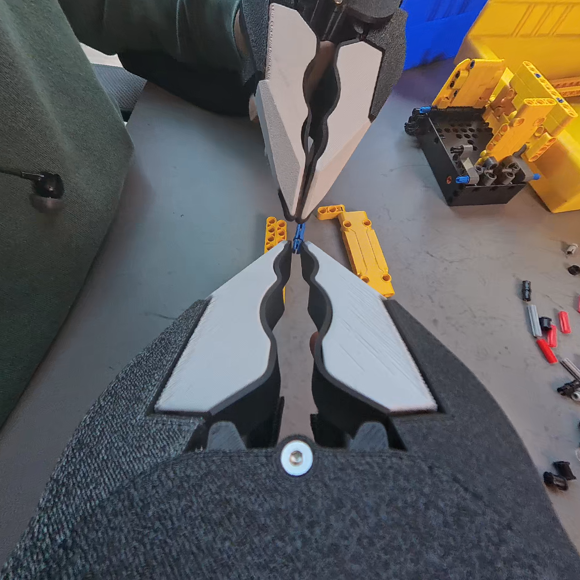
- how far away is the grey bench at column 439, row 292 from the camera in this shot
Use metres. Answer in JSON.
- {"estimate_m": 0.208}
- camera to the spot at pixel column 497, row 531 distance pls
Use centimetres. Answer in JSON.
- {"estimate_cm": 4.5}
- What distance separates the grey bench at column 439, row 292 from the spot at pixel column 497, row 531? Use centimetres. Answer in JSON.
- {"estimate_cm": 18.5}
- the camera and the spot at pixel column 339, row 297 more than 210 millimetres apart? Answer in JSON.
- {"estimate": false}
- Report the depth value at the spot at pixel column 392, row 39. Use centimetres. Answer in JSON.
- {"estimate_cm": 14.7}
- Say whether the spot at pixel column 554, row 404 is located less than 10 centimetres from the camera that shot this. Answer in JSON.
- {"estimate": false}
